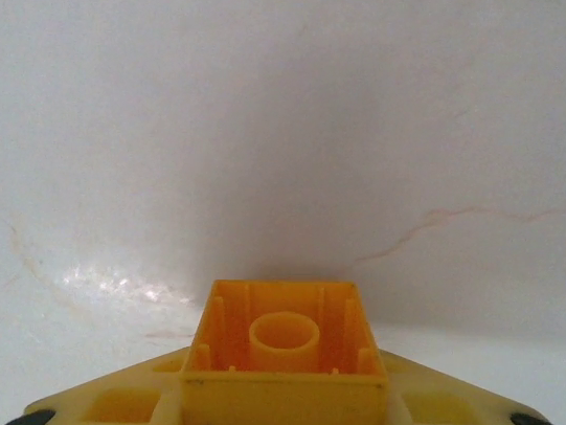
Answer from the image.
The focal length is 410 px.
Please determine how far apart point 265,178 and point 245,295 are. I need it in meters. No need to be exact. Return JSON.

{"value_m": 0.03}

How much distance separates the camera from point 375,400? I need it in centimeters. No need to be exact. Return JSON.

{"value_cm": 6}

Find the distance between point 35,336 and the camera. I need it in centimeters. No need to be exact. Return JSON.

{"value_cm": 12}

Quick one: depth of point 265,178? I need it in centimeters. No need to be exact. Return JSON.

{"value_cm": 10}

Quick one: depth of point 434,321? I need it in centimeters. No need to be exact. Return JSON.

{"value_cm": 11}

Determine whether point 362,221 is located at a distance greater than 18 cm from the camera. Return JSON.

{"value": false}

